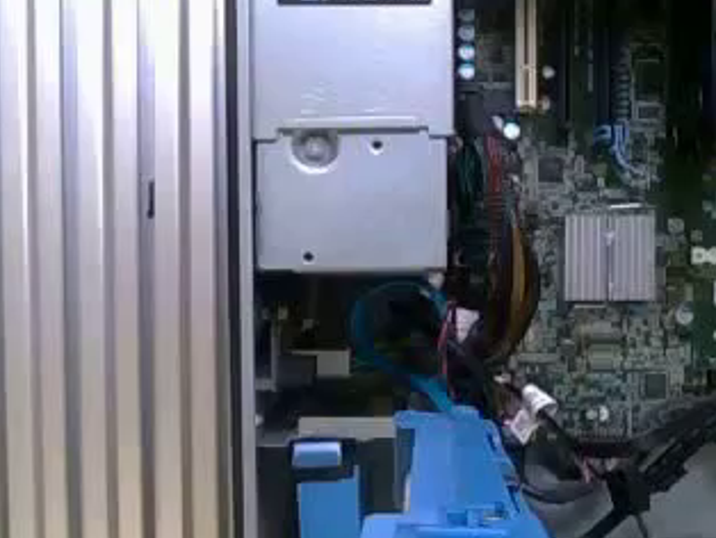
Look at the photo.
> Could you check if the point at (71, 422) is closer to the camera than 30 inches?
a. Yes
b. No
a.
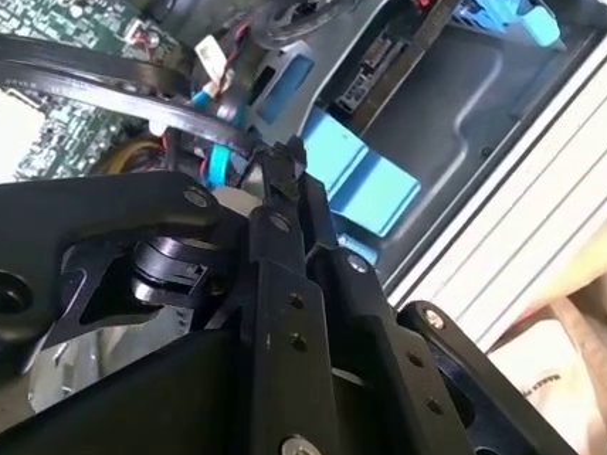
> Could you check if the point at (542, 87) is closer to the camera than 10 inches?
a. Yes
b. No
a.
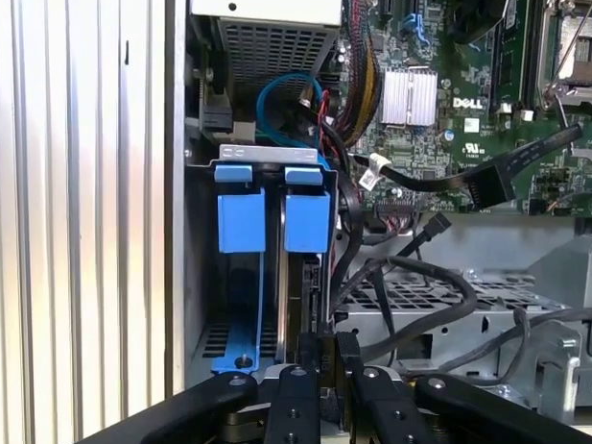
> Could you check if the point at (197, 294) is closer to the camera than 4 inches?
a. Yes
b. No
b.
